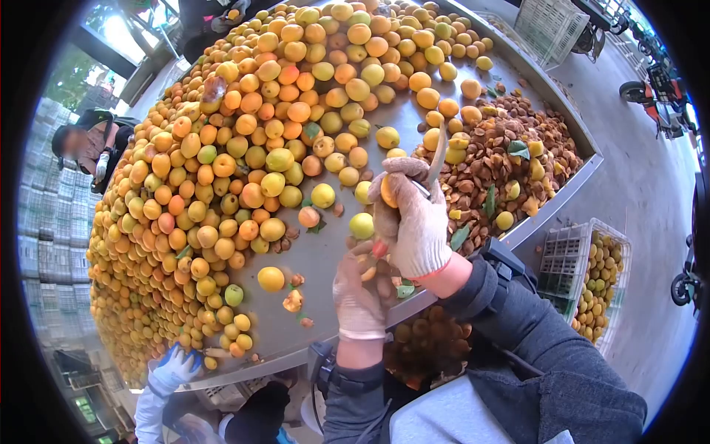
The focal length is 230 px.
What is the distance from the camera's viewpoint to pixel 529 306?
9.04 inches

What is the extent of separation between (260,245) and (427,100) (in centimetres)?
43.9

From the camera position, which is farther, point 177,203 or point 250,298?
point 250,298

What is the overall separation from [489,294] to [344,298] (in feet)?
0.575

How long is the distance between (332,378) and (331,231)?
0.846 feet

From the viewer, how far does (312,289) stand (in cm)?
41.1

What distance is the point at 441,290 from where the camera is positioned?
0.833 ft

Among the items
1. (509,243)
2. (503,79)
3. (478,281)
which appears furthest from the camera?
(503,79)

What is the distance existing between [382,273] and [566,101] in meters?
0.614

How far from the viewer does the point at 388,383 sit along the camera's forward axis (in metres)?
0.394

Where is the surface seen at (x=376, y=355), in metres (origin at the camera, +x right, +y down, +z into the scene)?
(0.015, 0.178, 0.273)

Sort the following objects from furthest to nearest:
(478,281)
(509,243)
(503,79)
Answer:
1. (503,79)
2. (509,243)
3. (478,281)

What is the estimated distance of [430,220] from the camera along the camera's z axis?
222 millimetres

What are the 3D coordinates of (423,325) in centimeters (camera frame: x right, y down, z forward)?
(13.3, 23.3, 47.6)

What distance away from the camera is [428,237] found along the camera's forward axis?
0.220 metres

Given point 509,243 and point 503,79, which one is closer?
point 509,243

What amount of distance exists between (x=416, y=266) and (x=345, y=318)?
0.347 ft

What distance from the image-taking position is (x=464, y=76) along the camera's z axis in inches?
17.93

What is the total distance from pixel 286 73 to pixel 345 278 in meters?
0.378

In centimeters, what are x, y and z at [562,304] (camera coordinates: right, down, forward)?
(65.5, 26.8, 50.7)

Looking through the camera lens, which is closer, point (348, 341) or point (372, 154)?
point (348, 341)

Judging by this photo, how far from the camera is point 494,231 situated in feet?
1.195

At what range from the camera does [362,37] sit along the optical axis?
1.104 feet
